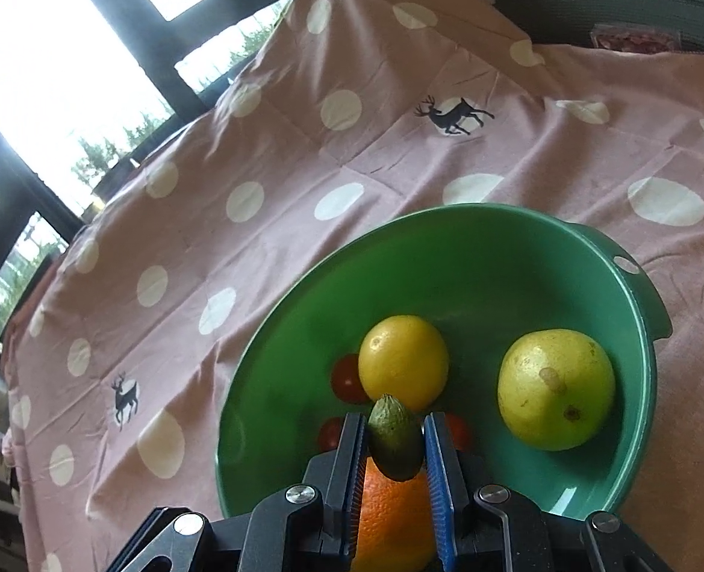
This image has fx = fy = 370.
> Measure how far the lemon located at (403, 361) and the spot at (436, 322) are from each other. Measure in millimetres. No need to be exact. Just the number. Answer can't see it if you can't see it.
54
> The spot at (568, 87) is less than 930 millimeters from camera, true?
Yep.
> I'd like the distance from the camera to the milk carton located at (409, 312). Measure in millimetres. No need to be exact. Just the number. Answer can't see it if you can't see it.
can't see it
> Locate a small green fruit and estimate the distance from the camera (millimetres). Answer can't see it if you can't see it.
(394, 444), 109 millimeters
